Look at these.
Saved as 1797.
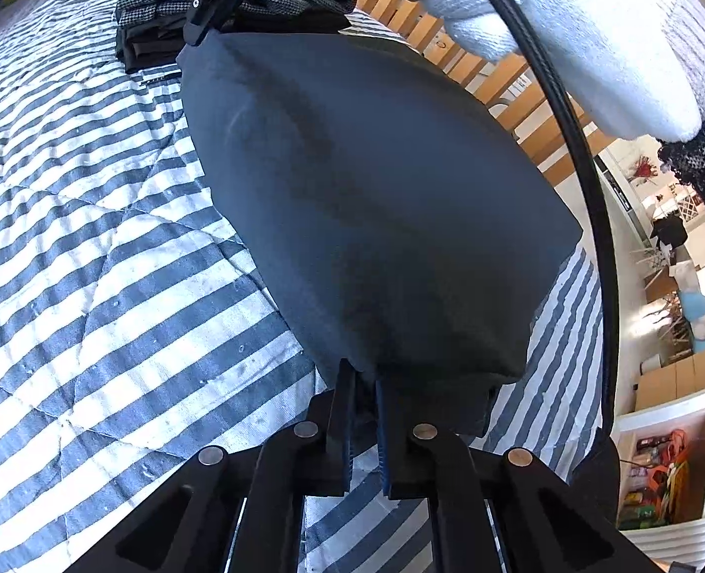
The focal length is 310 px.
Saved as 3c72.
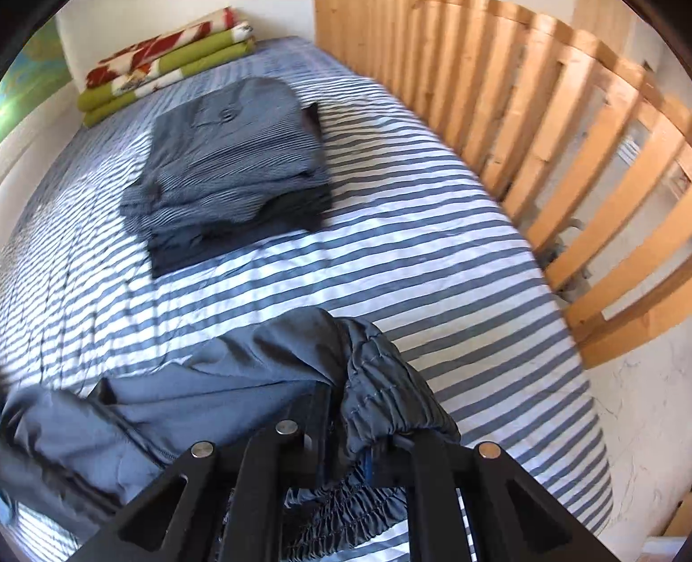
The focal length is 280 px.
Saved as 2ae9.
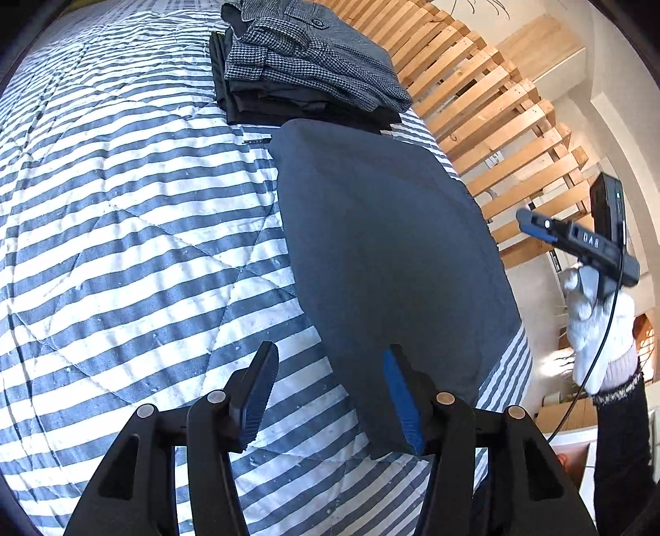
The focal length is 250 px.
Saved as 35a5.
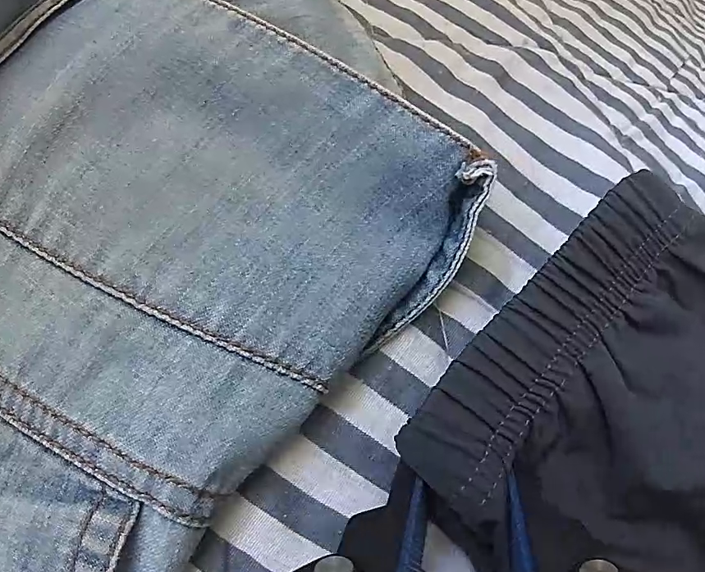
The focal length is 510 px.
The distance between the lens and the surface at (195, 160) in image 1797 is 20 centimetres.
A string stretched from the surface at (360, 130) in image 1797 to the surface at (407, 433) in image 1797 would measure 13 centimetres.
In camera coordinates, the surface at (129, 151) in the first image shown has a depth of 18 centimetres.
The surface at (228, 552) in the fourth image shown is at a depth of 9 centimetres.
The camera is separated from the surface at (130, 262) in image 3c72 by 23 centimetres.
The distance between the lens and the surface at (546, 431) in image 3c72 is 15 centimetres.
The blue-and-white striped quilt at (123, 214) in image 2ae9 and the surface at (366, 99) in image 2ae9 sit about 30 centimetres from each other.
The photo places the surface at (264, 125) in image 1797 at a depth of 12 centimetres.
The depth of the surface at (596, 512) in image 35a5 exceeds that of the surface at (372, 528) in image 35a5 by 3 centimetres.
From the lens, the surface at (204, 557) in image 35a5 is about 9 centimetres away.
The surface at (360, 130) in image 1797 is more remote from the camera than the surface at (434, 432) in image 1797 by 6 centimetres.
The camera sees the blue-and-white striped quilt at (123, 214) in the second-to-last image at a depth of 16 centimetres.
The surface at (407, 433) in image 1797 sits 8 centimetres from the camera.
